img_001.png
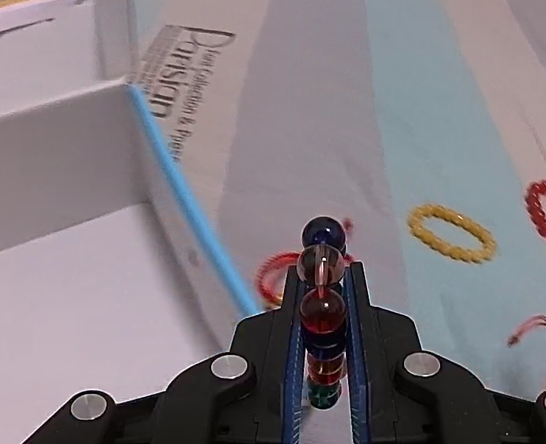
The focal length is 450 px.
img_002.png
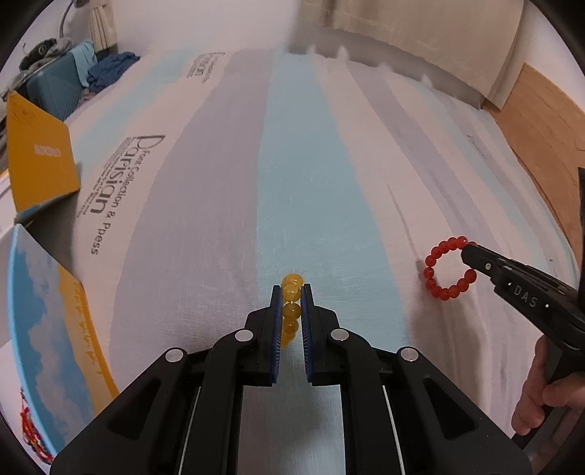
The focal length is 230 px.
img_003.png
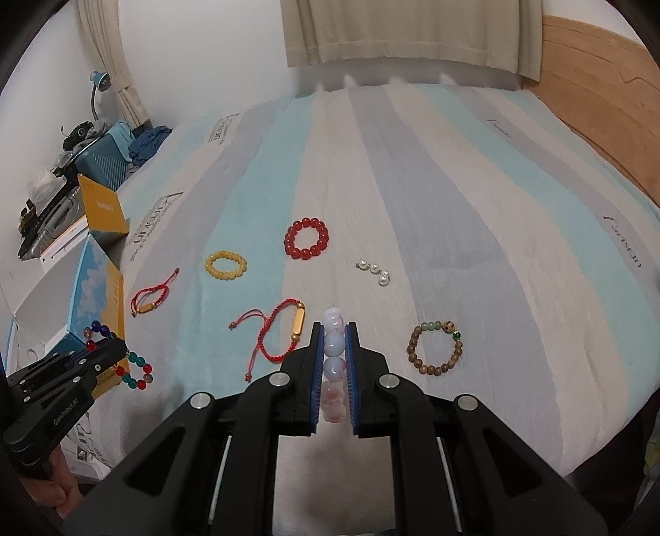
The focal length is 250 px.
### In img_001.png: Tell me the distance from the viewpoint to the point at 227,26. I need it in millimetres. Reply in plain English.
Somewhere near 581 mm.

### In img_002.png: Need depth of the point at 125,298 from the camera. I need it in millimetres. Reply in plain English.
The point at 125,298 sits about 174 mm away.

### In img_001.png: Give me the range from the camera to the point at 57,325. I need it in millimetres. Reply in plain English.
301 mm, roughly.

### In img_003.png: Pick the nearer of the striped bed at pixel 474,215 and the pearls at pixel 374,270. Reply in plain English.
The pearls sits closer.

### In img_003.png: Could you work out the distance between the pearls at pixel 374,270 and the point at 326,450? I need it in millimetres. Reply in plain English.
Somewhere around 209 mm.

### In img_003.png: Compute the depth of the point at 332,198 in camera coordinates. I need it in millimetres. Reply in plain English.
Looks like 431 mm.

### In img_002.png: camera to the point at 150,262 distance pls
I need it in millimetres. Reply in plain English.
Roughly 202 mm.

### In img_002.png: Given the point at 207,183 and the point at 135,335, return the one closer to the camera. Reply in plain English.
The point at 135,335.

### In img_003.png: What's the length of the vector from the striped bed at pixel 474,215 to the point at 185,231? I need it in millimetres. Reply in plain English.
That's roughly 524 mm.

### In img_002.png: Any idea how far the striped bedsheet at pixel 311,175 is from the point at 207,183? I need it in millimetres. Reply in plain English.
~146 mm

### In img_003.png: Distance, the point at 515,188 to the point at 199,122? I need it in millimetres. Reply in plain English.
About 1293 mm, straight-line.

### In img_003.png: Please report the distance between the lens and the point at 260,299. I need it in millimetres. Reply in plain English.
Maybe 302 mm.

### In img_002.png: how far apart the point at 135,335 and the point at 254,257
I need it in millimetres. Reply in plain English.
roughly 145 mm

